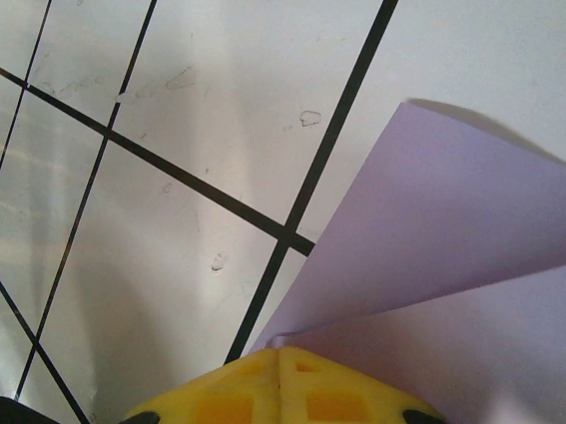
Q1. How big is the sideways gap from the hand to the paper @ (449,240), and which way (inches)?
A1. right 1.3

